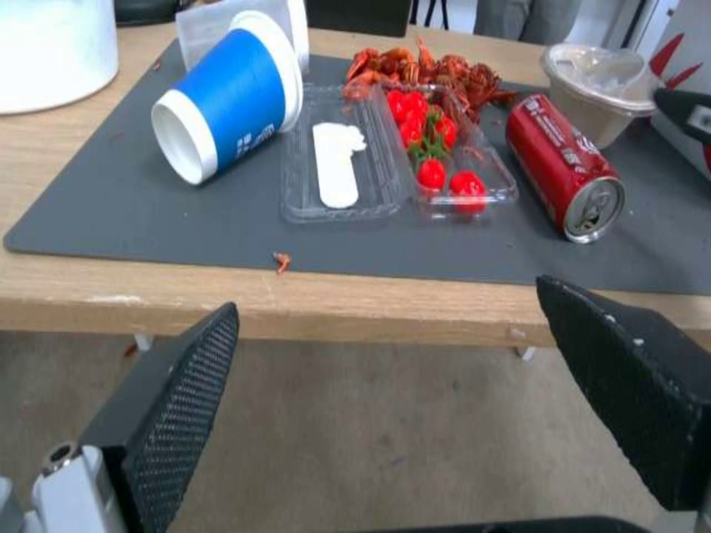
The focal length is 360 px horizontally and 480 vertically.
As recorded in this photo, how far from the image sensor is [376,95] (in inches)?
15.91

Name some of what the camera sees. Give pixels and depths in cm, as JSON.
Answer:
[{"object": "can", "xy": [566, 175], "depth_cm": 32.2}, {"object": "blue cup", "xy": [230, 104], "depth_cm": 30.0}]

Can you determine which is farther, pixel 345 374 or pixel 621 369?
pixel 345 374

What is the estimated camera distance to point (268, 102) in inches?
12.81

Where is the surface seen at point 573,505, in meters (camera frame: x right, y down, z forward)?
(0.586, 0.464, 0.961)

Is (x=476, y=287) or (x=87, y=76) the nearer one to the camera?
(x=476, y=287)

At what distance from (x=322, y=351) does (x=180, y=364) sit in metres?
1.047

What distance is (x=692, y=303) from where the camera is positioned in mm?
299

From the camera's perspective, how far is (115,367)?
1029 millimetres

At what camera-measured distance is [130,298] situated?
23.5cm

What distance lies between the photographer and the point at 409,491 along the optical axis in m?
0.890

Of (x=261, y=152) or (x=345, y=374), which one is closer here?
(x=261, y=152)

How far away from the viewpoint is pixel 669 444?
7.2cm

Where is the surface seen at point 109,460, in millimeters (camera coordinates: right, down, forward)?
(-46, 27, 68)

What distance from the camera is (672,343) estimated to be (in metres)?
0.080

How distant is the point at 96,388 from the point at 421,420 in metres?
0.895

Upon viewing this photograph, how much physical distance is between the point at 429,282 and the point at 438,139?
6.08 inches

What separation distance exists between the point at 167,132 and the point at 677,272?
454 mm
